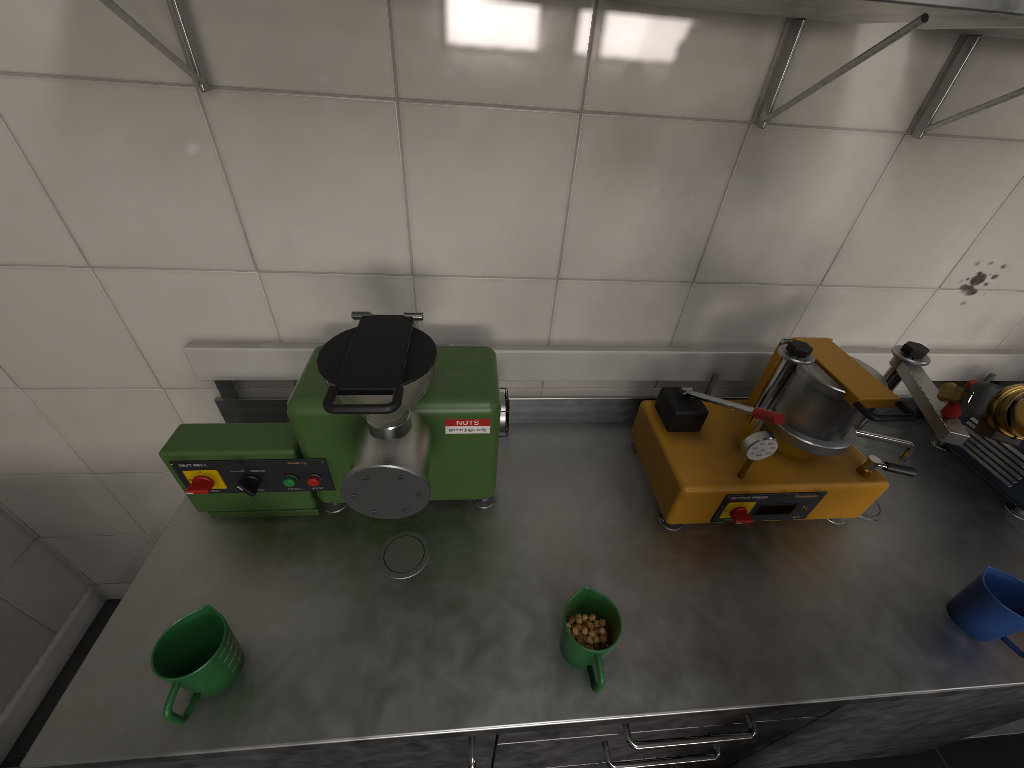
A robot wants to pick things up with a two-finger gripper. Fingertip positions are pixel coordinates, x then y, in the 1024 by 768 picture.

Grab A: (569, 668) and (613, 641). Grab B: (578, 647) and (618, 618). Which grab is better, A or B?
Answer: A

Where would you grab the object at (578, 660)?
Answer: [[580, 686], [619, 645]]

